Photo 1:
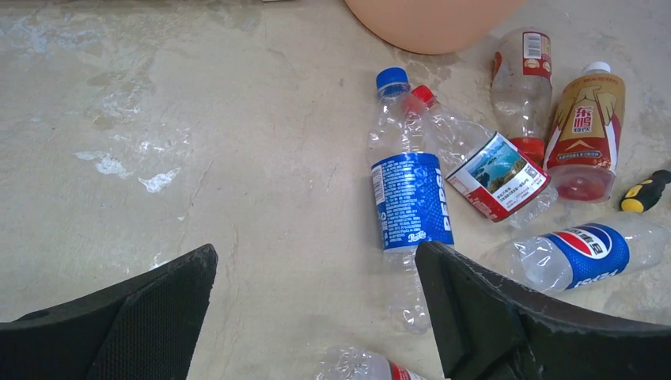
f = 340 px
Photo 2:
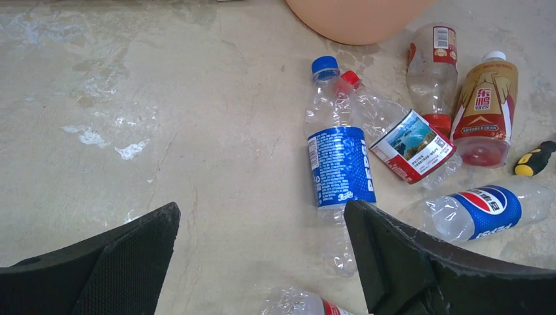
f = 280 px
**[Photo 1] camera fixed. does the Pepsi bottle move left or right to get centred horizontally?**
left

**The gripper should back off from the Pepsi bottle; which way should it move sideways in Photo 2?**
left

